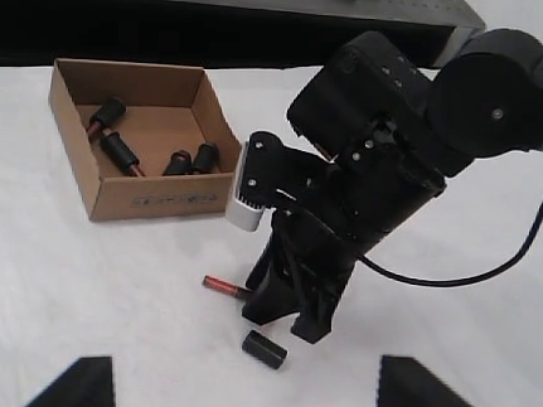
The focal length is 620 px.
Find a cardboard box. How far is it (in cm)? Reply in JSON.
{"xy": [173, 112], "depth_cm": 64.3}
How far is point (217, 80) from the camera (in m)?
0.711
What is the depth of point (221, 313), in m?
0.516
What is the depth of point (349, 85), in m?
0.372
